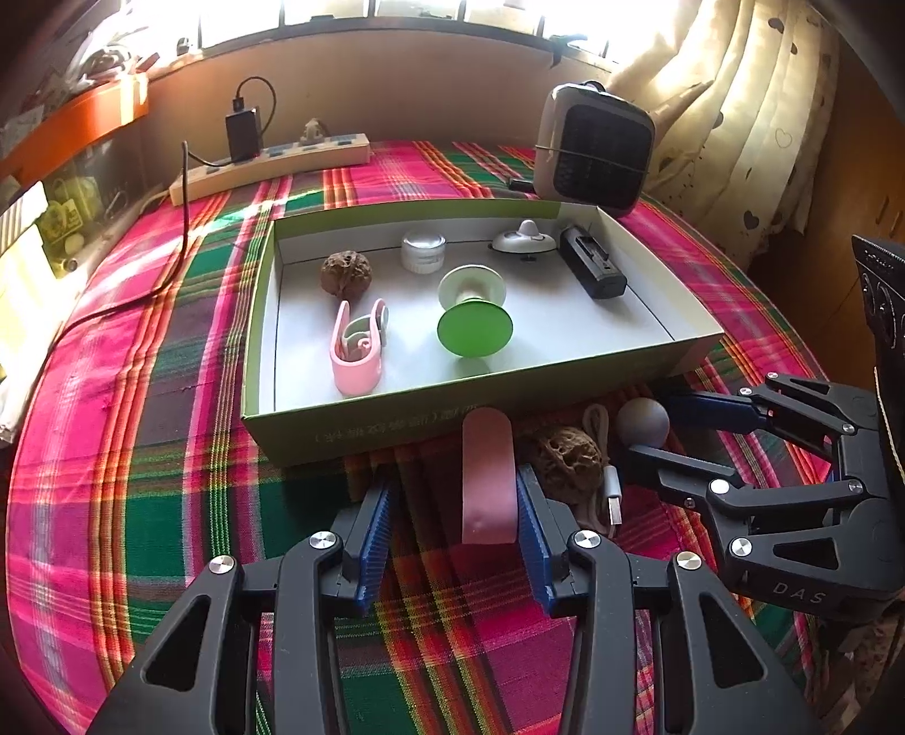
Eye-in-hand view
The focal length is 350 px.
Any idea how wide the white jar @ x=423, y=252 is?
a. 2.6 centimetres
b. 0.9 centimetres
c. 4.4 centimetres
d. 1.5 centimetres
a.
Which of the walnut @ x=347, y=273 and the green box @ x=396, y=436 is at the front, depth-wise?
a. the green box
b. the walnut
a.
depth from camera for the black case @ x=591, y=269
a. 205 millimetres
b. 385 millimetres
a.
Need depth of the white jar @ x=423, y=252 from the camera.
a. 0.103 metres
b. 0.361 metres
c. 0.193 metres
c.
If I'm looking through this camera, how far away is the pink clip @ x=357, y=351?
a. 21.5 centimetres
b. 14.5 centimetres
b.
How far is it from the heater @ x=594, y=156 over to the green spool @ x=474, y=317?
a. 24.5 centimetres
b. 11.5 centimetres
a.
